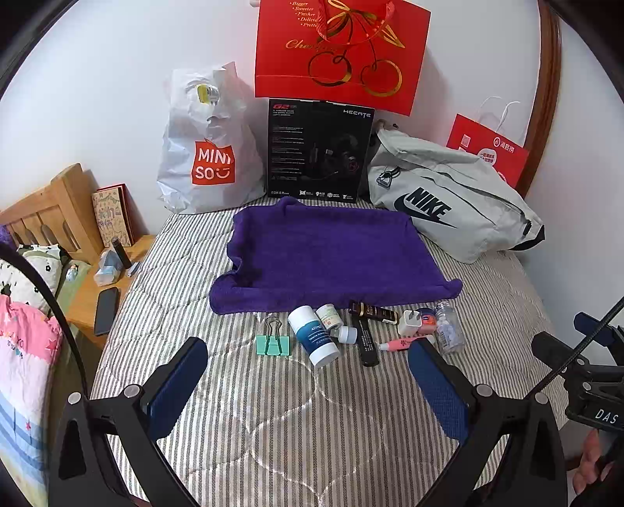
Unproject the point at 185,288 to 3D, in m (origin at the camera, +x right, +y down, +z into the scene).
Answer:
(-0.198, 0.027, 0.350)

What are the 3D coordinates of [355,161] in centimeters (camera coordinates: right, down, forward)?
(10.2, -23.7, 47.2)

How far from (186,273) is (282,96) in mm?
372

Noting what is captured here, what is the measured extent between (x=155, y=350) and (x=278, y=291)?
0.648 ft

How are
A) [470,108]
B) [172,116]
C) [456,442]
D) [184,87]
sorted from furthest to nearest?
[470,108] > [172,116] > [184,87] > [456,442]

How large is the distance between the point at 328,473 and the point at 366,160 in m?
0.583

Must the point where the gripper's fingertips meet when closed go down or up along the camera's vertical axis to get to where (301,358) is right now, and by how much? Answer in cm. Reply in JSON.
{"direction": "down", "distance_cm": 7.6}

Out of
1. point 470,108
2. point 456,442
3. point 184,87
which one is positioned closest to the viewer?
point 456,442

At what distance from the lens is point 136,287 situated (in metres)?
0.341

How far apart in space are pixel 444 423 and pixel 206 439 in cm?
25.5

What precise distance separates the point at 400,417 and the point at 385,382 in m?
0.051

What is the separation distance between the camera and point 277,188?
0.522 m

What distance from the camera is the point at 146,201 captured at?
615 millimetres

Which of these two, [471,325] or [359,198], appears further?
[359,198]

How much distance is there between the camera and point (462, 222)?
1.287ft

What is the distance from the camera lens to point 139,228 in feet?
2.248

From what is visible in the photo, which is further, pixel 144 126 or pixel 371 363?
pixel 144 126

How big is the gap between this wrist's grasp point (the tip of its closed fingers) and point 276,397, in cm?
17.0

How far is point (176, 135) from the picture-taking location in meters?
0.351

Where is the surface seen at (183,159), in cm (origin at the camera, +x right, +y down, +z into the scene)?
(-24.4, -21.8, 38.5)

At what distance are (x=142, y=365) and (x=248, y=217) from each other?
0.313 metres

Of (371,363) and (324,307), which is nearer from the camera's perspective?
(371,363)

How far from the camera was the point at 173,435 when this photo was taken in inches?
7.84

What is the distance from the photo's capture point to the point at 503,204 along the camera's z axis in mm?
331

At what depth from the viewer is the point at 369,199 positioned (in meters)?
0.573

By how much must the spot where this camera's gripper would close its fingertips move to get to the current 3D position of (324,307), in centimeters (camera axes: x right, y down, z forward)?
(2.1, 1.4, 18.4)

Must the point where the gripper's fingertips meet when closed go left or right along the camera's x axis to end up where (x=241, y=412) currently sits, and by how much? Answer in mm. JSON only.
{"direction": "left", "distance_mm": 77}
